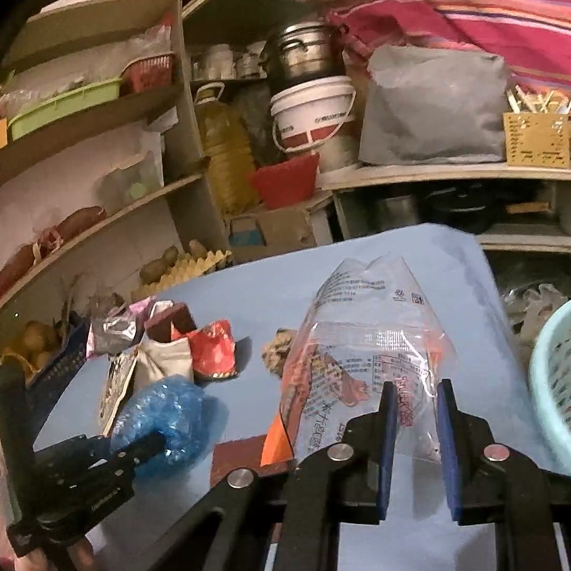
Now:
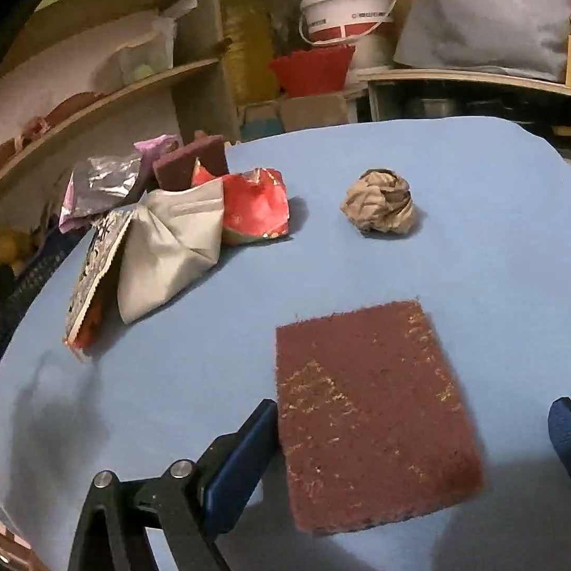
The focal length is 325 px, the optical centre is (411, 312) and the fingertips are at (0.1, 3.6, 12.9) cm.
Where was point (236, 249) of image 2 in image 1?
[204, 383]
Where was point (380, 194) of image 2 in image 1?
[276, 354]
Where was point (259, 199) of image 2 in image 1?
[216, 348]
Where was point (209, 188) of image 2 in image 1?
[181, 344]
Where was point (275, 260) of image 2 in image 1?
[226, 394]
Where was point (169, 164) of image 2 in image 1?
[154, 326]
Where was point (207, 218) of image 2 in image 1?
[182, 364]
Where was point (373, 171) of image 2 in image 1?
[279, 331]
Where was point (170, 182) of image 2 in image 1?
[156, 337]
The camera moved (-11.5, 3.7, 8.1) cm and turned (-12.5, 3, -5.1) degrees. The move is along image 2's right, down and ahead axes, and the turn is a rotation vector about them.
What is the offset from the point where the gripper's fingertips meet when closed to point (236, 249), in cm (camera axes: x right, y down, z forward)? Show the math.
Match in image 1: (204, 383)
Lens distortion: too large to triangulate
Depth by eye ~ 20.8 cm
Right of the camera ~ -12.8 cm
Down from the camera ~ -4.6 cm
Offset = (right, down, depth) - fingertips = (-12.8, -4.6, 20.8) - (0.1, 3.6, 12.9) = (-12.9, -8.2, 7.9) cm
Is that point where the fingertips would close? no
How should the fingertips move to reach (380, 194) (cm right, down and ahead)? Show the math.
Match in image 1: (276, 354)
Lens distortion: too large to triangulate
Depth by eye ~ 18.1 cm
Right of the camera ~ -1.8 cm
Down from the camera ~ -7.0 cm
Offset = (right, down, depth) - fingertips = (-1.8, -7.0, 18.1) - (0.1, 3.6, 12.9) = (-1.9, -10.6, 5.2) cm
Is that point where the fingertips would close? no
